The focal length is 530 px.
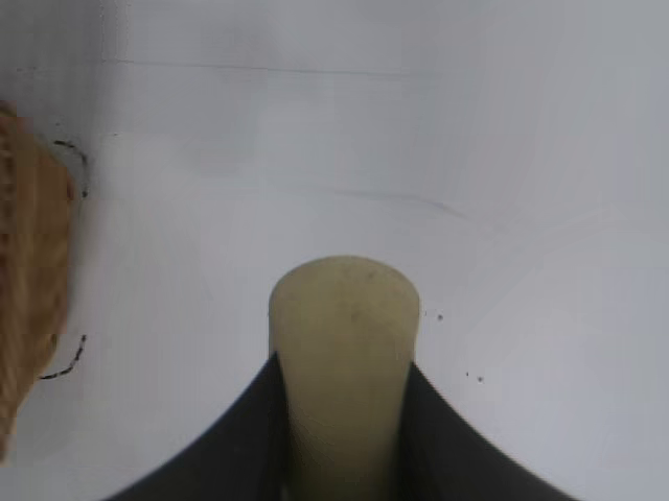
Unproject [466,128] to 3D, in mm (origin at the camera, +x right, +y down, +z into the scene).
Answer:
(77, -66, 320)

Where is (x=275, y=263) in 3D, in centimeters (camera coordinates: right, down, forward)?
(-3.8, 1.5, 32.5)

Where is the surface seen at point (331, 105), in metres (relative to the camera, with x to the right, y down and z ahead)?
(-0.004, -0.079, 0.320)

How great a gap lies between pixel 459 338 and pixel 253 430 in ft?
0.86

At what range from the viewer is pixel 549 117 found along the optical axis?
1.047 ft

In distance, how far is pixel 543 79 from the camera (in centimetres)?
31.8

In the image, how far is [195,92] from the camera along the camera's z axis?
319 millimetres

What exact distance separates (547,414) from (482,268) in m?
0.10

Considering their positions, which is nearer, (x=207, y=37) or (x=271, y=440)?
(x=271, y=440)

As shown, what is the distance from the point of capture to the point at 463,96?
319 mm

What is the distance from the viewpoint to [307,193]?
1.058 feet

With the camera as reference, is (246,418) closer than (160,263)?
Yes

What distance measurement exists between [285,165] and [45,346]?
0.17m

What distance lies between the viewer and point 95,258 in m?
0.33

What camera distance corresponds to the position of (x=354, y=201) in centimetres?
32.3

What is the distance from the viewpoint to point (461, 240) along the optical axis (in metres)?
0.32

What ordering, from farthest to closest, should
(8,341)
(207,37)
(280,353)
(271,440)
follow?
(207,37) → (8,341) → (280,353) → (271,440)

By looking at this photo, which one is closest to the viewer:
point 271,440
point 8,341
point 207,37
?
point 271,440

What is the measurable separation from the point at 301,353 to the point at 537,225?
251mm

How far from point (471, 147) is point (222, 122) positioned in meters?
0.15

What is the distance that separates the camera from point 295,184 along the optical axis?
1.057 feet

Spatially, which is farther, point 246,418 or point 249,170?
point 249,170

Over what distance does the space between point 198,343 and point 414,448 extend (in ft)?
0.89
